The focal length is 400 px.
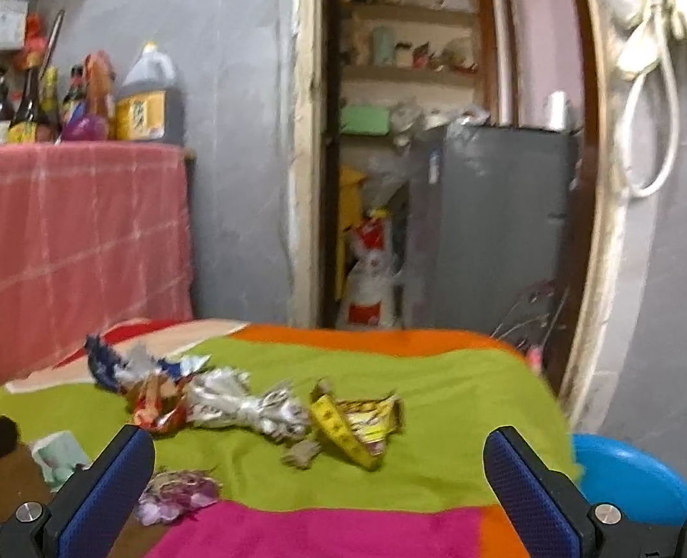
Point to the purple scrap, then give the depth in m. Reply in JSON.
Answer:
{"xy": [178, 493], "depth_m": 0.187}

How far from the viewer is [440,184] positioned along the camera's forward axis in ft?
3.693

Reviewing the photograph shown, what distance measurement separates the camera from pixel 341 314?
1.791m

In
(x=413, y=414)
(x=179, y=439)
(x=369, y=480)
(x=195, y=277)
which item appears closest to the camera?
(x=369, y=480)

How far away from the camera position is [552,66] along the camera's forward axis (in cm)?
122.8

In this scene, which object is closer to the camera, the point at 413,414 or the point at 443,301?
the point at 413,414

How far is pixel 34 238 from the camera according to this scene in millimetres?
328

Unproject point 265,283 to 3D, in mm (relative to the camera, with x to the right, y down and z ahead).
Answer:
(-166, 9, 830)

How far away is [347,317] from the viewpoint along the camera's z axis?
1780mm

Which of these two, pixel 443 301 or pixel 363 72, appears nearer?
pixel 443 301

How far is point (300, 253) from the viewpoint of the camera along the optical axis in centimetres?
81.5

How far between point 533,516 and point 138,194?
2.046ft

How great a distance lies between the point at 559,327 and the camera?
3.174 feet

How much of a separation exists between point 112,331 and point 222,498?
0.329 m

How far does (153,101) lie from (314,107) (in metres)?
0.321

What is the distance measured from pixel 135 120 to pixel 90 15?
0.409 m

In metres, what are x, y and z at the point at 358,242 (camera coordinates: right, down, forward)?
(0.067, -0.157, 1.704)

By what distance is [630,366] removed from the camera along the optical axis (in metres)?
0.786
